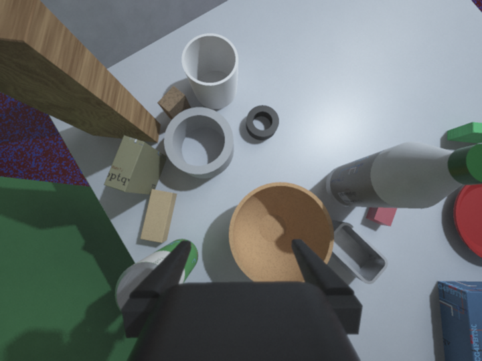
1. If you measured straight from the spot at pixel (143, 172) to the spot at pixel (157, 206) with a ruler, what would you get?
5.8 cm.
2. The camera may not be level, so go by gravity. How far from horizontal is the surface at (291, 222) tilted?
38°.
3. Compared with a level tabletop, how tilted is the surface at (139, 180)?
90°.
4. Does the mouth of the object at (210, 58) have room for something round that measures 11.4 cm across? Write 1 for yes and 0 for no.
0
